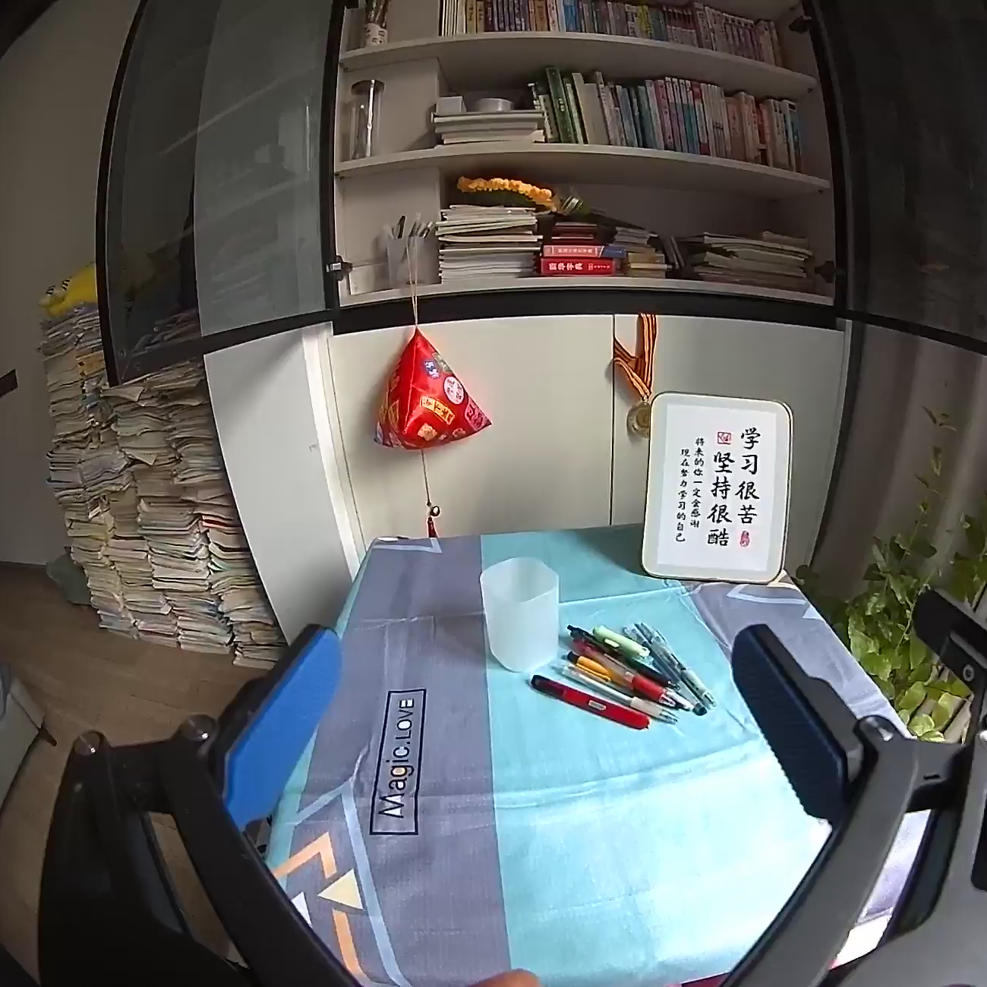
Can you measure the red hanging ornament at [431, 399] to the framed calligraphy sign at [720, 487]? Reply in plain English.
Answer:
The distance from the red hanging ornament to the framed calligraphy sign is 446 millimetres.
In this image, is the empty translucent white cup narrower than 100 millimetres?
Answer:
yes
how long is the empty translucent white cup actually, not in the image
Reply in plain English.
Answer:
Along its longest axis, the empty translucent white cup measures 121 millimetres.
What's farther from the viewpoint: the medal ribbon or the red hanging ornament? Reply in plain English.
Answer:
Of the medal ribbon and the red hanging ornament, the more remote from the camera is the medal ribbon.
